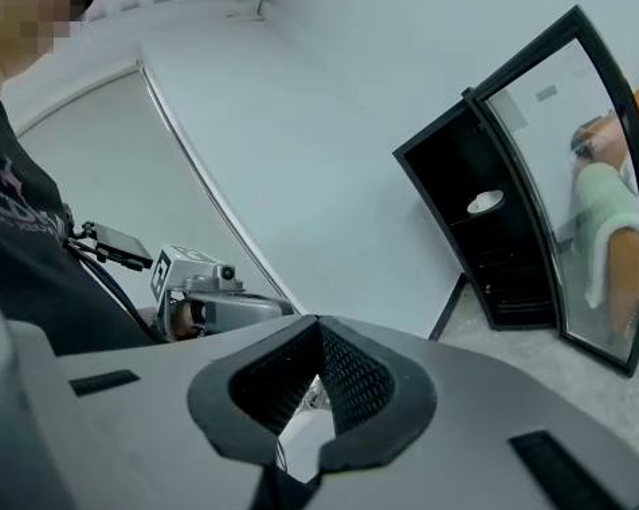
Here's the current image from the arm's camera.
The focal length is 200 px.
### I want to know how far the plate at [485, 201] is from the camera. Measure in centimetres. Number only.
62

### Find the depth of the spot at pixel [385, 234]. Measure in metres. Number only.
1.07

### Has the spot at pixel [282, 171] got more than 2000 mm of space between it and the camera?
no

